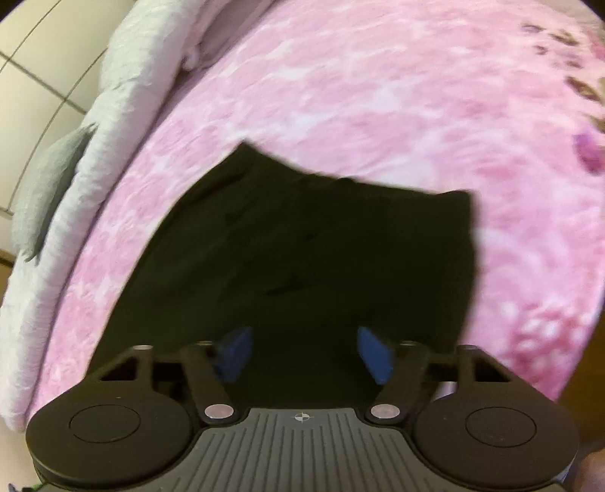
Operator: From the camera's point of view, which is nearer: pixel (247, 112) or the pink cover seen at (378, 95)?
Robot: The closer one is the pink cover seen at (378, 95).
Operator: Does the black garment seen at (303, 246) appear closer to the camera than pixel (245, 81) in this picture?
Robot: yes
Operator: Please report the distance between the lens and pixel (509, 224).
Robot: 19.8 centimeters from the camera.
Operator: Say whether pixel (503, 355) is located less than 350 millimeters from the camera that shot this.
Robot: yes
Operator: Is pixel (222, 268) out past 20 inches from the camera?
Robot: no
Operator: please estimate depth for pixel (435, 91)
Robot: About 26.4 centimeters.
